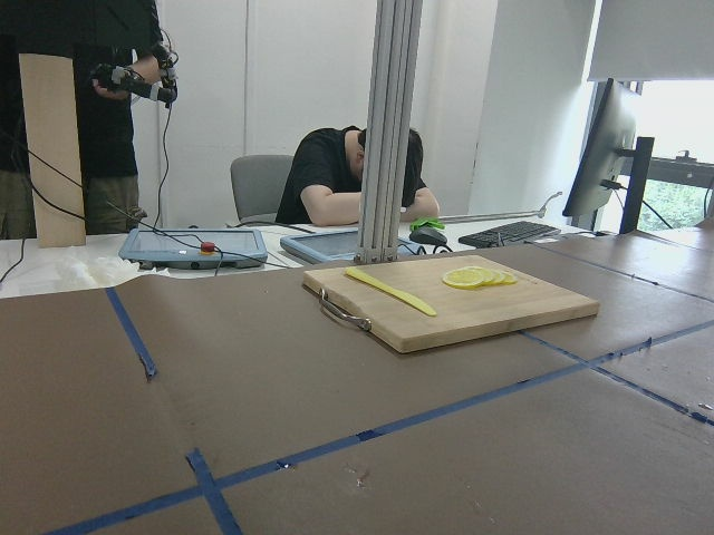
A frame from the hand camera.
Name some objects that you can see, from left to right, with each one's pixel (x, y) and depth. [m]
- wooden plank: [50, 117], 1.064 m
- blue tray: [174, 247], 1.098 m
- gray office chair: [258, 182], 2.054 m
- blue tray: [324, 246], 1.210 m
- yellow knife: [354, 272], 0.703 m
- metal aluminum post: [397, 21], 0.725 m
- black computer mouse: [426, 234], 1.435 m
- wooden cutting board: [462, 315], 0.602 m
- lemon slice: [468, 276], 0.721 m
- lemon slice: [488, 274], 0.733 m
- black keyboard: [518, 232], 1.596 m
- computer monitor: [610, 138], 1.279 m

